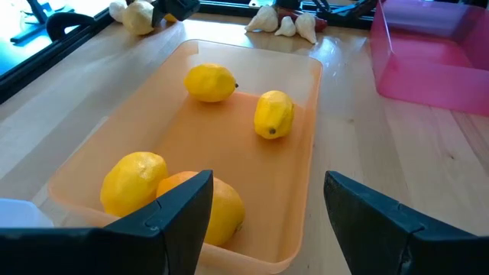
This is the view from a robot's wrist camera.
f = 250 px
Aiming the tool tip at the lemon at (127,192) without moving forward requires ten centimetres left and five centimetres down.
Along where the gripper points, the separation between its tips and the lemon at (127,192) is seven centimetres.
